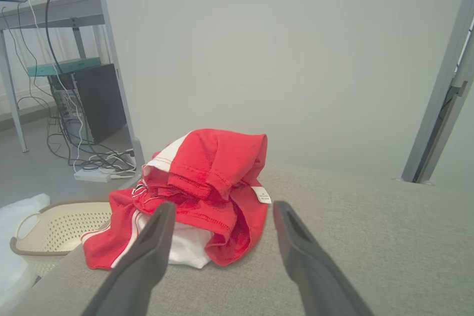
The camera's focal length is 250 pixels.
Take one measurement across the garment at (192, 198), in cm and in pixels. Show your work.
Real size ≈ 20.8 cm
Opposite edges: (109, 199), (257, 198)
Size in pixels = sqrt((257 - 109)^2 + (199 - 198)^2) = 148 px
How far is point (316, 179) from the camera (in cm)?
43.2
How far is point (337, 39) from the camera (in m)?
0.586
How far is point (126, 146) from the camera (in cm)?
158.2
